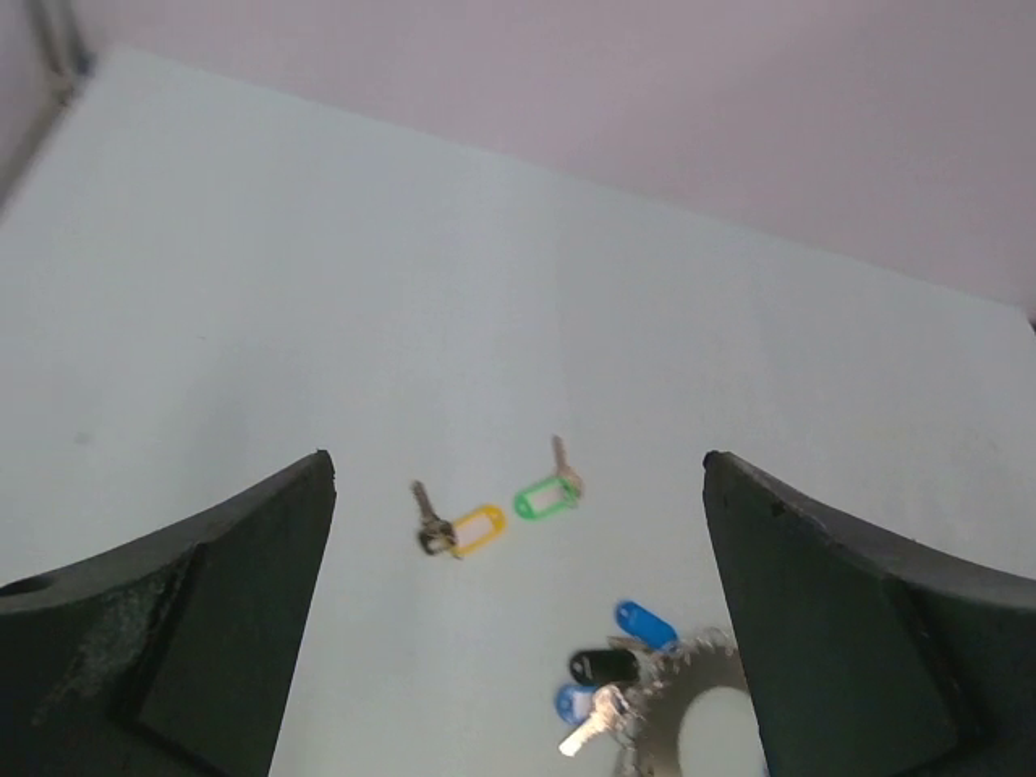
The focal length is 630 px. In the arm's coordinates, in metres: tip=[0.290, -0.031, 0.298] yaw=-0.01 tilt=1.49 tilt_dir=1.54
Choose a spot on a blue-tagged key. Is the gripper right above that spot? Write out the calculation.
Blue-tagged key: pixel (638, 622)
Spot straight below the gripper: (379, 686)
Offset right in the image ~ 0.175 m
Offset up in the image ~ 0.051 m
Image right, in the arm's axes = (cos(yaw), sin(yaw)) = (cos(-0.01), sin(-0.01)) = (1.000, -0.010)
Image up, in the arm's axes = (-sin(yaw), cos(yaw)) = (0.010, 1.000)
Move = offset right * image right + offset up * image up = 0.175 * (1.000, -0.010) + 0.051 * (0.010, 1.000) = (0.176, 0.049) m
New position = tip + move = (0.290, -0.031) + (0.176, 0.049) = (0.466, 0.018) m
Distance to move = sqrt(0.176**2 + 0.049**2) = 0.183 m
Lined up (within 0.02 m)? 0.183 >= 0.02, so no
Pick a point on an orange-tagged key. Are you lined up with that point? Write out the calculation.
Orange-tagged key: pixel (479, 526)
Spot straight below the gripper: (379, 686)
Offset right in the image ~ 0.056 m
Offset up in the image ~ 0.106 m
Image right, in the arm's axes = (cos(yaw), sin(yaw)) = (cos(-0.01), sin(-0.01)) = (1.000, -0.010)
Image up, in the arm's axes = (-sin(yaw), cos(yaw)) = (0.010, 1.000)
Move = offset right * image right + offset up * image up = 0.056 * (1.000, -0.010) + 0.106 * (0.010, 1.000) = (0.057, 0.105) m
New position = tip + move = (0.290, -0.031) + (0.057, 0.105) = (0.347, 0.074) m
Distance to move = sqrt(0.057**2 + 0.105**2) = 0.119 m
Lined up (within 0.02 m)? 0.119 >= 0.02, so no
